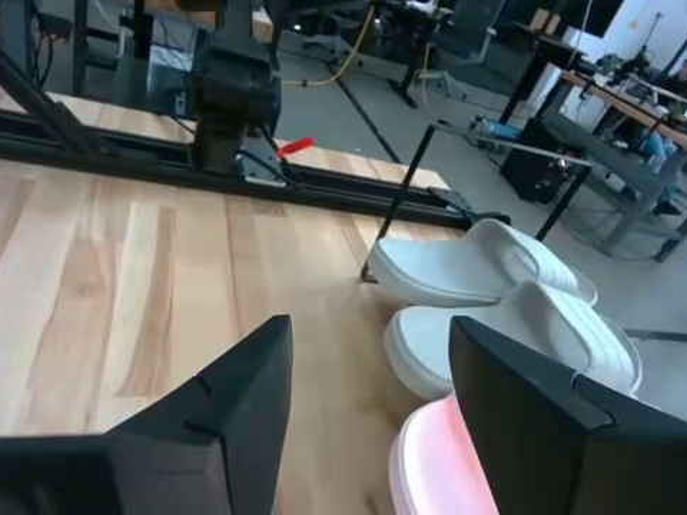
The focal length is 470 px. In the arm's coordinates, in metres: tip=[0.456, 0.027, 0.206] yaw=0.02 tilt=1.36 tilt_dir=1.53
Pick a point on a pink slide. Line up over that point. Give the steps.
Pink slide: pixel (440, 458)
Going straight down, the gripper lands: below the image
Error right in the image ≈ 0.099 m
Error up in the image ≈ 0.081 m
Image right, in the arm's axes = (cos(yaw), sin(yaw)) = (cos(0.02), sin(0.02)) = (1.000, 0.020)
Image up, in the arm's axes = (-sin(yaw), cos(yaw)) = (-0.020, 1.000)
Move = error right · image right + error up · image up = 0.099 · (1.000, 0.020) + 0.081 · (-0.020, 1.000) = (0.097, 0.083) m
Goal = tip + move = (0.456, 0.027) + (0.097, 0.083) = (0.553, 0.110) m
Length of the move = √(0.097² + 0.083²) = 0.128 m
Lined up before the move (within 0.02 m)? 0.128 ≥ 0.02, so no
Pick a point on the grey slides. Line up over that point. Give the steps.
Grey slides: pixel (498, 265)
Going straight down, the gripper lands: below the image
Error right in the image ≈ 0.193 m
Error up in the image ≈ 0.294 m
Image right, in the arm's axes = (cos(yaw), sin(yaw)) = (cos(0.02), sin(0.02)) = (1.000, 0.020)
Image up, in the arm's axes = (-sin(yaw), cos(yaw)) = (-0.020, 1.000)
Move = error right · image right + error up · image up = 0.193 · (1.000, 0.020) + 0.294 · (-0.020, 1.000) = (0.187, 0.298) m
Goal = tip + move = (0.456, 0.027) + (0.187, 0.298) = (0.643, 0.325) m
Length of the move = √(0.187² + 0.298²) = 0.352 m
Lined up before the move (within 0.02 m)? 0.352 ≥ 0.02, so no
